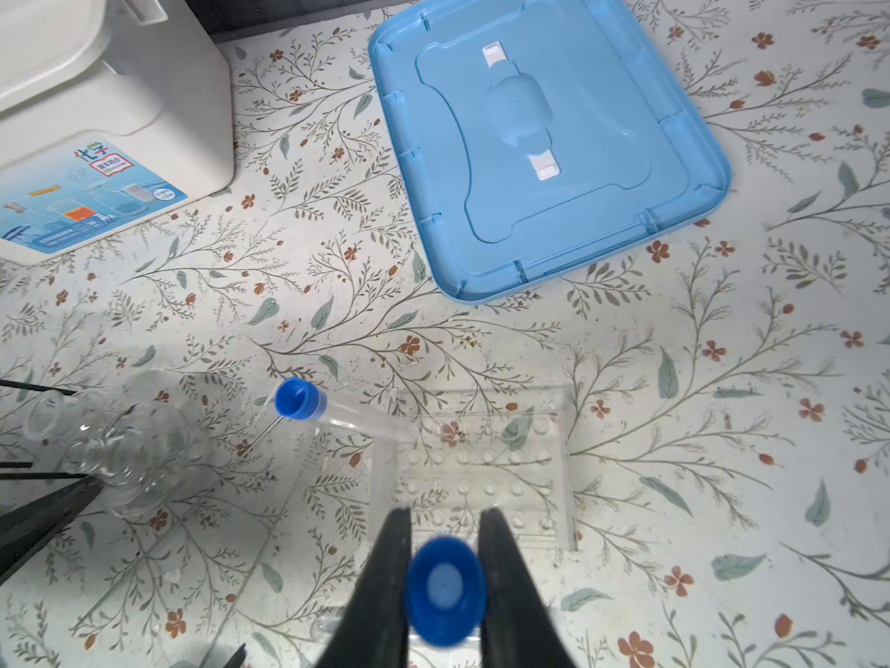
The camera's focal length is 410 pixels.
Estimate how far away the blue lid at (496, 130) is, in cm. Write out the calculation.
Actual size ~ 24.8 cm
Opposite edges: (401, 168), (665, 65)
Apparent size = sqrt((665 - 401)**2 + (168 - 65)**2) = 283 px
Distance = focal length * actual size / apparent size = 410 * 24.8 / 283 = 35.9 cm
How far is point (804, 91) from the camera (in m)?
0.333
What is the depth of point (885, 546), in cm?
23.3
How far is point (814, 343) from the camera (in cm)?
27.4
